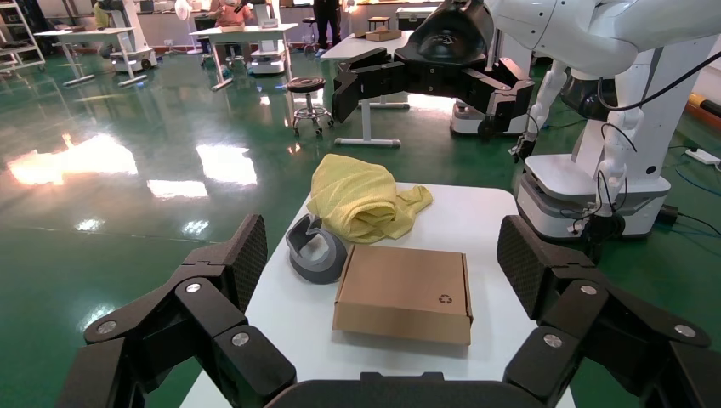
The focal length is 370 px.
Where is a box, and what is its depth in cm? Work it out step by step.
Position in the image: (404, 295)
Opposite edges: (339, 285), (469, 299)
Apparent size = √((469 - 339)² + (299 - 285)²) = 131 px
True size ≈ 23.4 cm
Distance from the camera = focal length × true size / apparent size = 370 × 23.4 / 131 = 66.1 cm
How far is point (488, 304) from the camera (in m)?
0.73
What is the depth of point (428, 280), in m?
0.69
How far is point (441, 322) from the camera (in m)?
0.62
